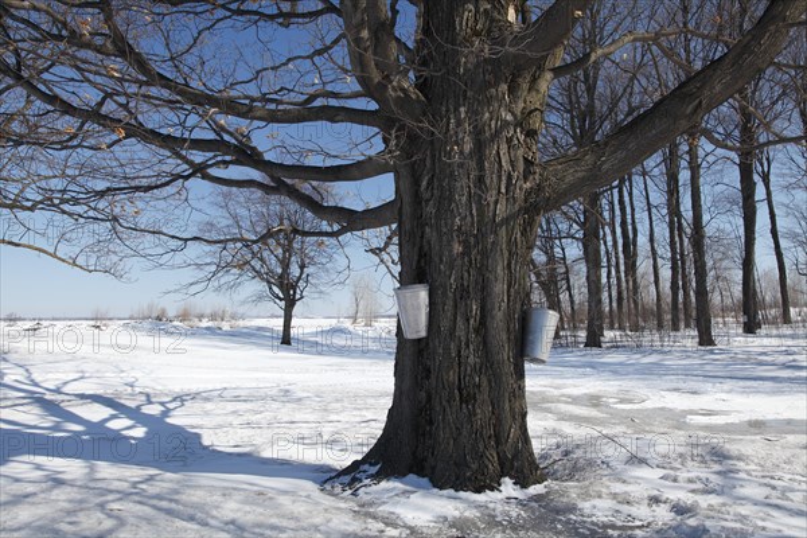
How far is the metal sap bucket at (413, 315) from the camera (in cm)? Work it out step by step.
Endpoints: (411, 284), (413, 339)
True size ≈ 38.9 cm
Size in the image = sqrt((413 - 411)^2 + (339 - 284)^2) = 55 px
Focal length ≈ 570 px
Distance from the camera = focal length * true size / size in the image = 570 * 38.9 / 55 = 403.1 cm
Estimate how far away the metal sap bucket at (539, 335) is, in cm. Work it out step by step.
Endpoints: (545, 307), (535, 363)
True size ≈ 40.4 cm
Size in the image = sqrt((545 - 535)^2 + (363 - 307)^2) = 57 px
Distance from the camera = focal length * true size / size in the image = 570 * 40.4 / 57 = 404.0 cm
